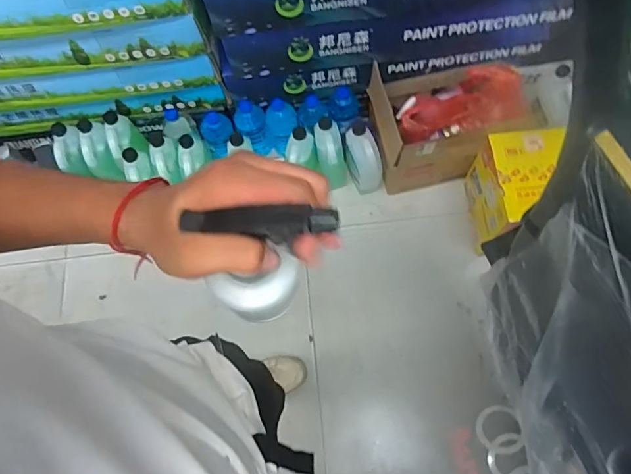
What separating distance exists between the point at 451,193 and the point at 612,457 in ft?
3.142

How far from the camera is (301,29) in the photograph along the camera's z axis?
122.2 cm

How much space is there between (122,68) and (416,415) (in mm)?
1291

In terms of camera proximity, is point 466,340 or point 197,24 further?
point 466,340

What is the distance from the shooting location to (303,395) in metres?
1.313

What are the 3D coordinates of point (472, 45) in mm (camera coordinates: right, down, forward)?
(458, -557, 1343)

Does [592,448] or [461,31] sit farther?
[461,31]

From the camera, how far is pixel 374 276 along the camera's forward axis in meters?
1.537

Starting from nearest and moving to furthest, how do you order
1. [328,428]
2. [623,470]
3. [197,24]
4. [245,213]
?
[245,213] → [623,470] → [197,24] → [328,428]

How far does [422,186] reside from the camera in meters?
1.502

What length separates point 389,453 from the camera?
4.308ft

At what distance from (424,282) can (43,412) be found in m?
1.354

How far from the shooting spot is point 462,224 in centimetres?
147.4

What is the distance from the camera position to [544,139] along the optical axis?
123.0 centimetres

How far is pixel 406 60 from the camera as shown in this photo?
4.513 ft

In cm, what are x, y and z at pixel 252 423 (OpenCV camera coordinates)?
(-6.2, 18.7, 47.1)

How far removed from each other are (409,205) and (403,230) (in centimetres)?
8.2

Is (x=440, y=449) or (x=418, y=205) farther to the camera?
(x=418, y=205)

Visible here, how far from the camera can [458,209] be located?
58.15 inches

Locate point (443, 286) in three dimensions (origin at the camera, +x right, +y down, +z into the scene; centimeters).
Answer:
(40.7, 15.5, 146.7)

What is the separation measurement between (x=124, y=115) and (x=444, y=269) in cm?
112.6

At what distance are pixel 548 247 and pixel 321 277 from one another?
0.933m

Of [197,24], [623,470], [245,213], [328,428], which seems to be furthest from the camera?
[328,428]
